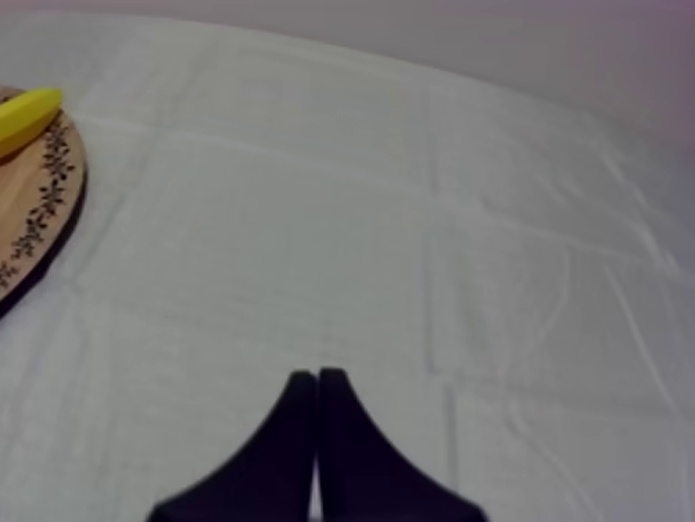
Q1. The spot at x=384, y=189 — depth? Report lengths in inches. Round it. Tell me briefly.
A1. Its depth is about 17in.

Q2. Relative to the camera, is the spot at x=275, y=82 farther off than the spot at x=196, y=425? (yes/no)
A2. yes

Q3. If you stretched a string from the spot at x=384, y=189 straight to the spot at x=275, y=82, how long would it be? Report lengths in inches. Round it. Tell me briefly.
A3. About 7in.

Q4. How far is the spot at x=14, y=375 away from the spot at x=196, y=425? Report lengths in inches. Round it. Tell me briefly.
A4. approx 4in

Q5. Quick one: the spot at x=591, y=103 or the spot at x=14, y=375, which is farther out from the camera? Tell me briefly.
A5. The spot at x=591, y=103, it's more distant.

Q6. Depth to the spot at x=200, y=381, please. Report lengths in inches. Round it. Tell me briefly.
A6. About 11in from the camera.

